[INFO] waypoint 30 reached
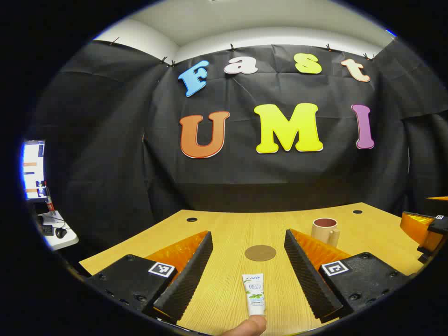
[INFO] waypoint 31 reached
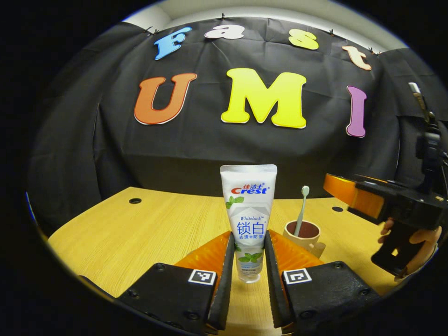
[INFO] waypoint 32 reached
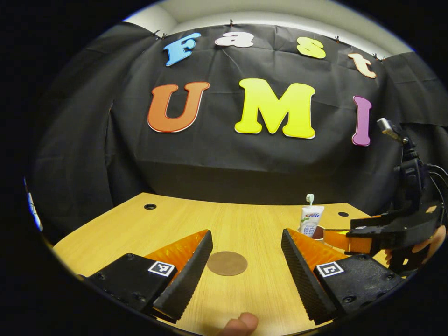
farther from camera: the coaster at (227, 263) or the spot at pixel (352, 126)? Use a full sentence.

Of the coaster at (227, 263) and the spot at pixel (352, 126), the one farther from the camera is the spot at pixel (352, 126).

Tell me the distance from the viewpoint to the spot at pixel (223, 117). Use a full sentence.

Along the camera's viewing axis, the spot at pixel (223, 117) is 60.0 cm out.

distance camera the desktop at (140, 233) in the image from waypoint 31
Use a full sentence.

In camera coordinates, the desktop at (140, 233) in the image from waypoint 31 has a depth of 31.3 cm.

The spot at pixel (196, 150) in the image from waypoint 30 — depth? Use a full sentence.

The camera is separated from the spot at pixel (196, 150) in the image from waypoint 30 by 79.0 cm.

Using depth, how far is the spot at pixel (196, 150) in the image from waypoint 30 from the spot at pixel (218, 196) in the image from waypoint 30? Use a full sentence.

Measured in 3D, the distance from the spot at pixel (196, 150) in the image from waypoint 30 to the spot at pixel (218, 196) in the image from waypoint 30 is 29.9 cm.

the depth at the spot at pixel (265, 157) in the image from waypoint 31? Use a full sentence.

The camera is separated from the spot at pixel (265, 157) in the image from waypoint 31 by 56.3 cm.

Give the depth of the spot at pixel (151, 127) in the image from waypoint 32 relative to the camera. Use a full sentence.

The distance between the lens and the spot at pixel (151, 127) in the image from waypoint 32 is 61.2 cm.

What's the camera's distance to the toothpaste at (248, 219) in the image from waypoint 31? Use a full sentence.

Measured from the camera, the toothpaste at (248, 219) in the image from waypoint 31 is 11.4 cm away.

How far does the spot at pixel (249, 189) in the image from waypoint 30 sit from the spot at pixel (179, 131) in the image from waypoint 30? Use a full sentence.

The vector from the spot at pixel (179, 131) in the image from waypoint 30 to the spot at pixel (249, 189) in the image from waypoint 30 has a length of 54.5 cm.

